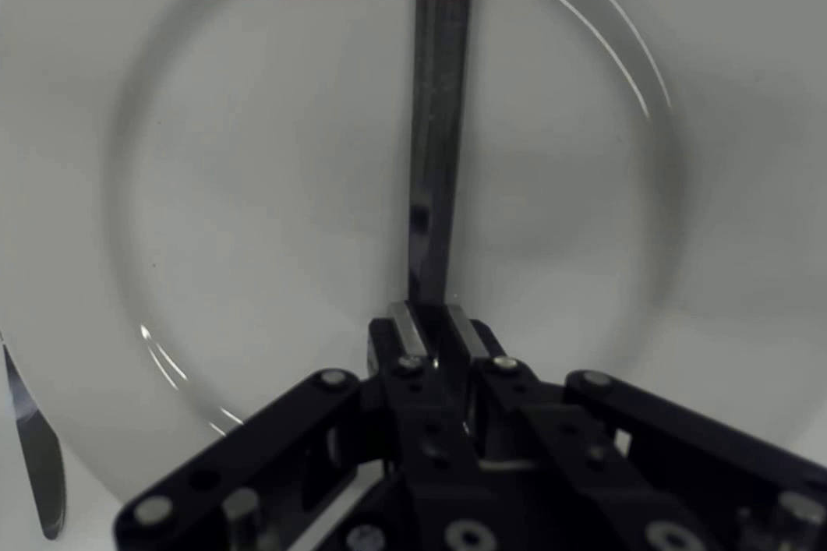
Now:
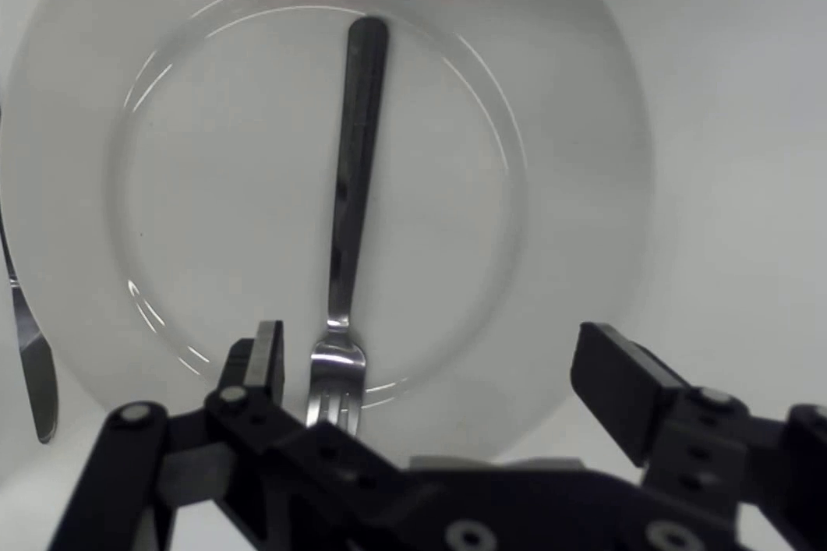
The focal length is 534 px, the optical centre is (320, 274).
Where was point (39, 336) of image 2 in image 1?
[38, 403]
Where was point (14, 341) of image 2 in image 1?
[10, 412]
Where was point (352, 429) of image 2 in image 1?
hidden
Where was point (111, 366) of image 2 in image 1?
[122, 440]
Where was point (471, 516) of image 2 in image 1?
on the gripper
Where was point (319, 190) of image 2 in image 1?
[383, 186]
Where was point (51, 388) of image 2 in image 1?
[56, 468]
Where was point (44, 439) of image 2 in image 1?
[50, 530]
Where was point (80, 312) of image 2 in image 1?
[80, 371]
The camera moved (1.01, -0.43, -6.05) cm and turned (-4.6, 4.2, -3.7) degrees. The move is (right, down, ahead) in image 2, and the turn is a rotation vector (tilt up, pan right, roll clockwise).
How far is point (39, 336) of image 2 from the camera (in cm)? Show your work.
Match in image 1: (38, 403)
Lens distortion: small
Without the rotation = (38, 403) rotated by (4.6, -4.2, 3.7) degrees = (-16, 343)
Disparity in x = -16 - 39 = -55 px
Pixels from centre = -16 - 320 = -336 px
Depth = (focal length · move right - pixels from centre · move ahead) / disparity = (534 · 1.01 - (-336) · (-6.05)) / (-55) = (539.34 - 2032.8) / (-55) = -1493.46 / (-55) = 27.2 cm
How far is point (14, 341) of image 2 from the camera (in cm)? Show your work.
Match in image 1: (10, 412)
Lens distortion: small
Without the rotation = (10, 412) rotated by (4.6, -4.2, 3.7) degrees = (-46, 350)
Disparity in x = -46 - 14 = -60 px
Pixels from centre = -46 - 320 = -366 px
Depth = (focal length · move right - pixels from centre · move ahead) / disparity = (534 · 1.01 - (-366) · (-6.05)) / (-60) = (539.34 - 2214.3) / (-60) = -1674.96 / (-60) = 27.9 cm
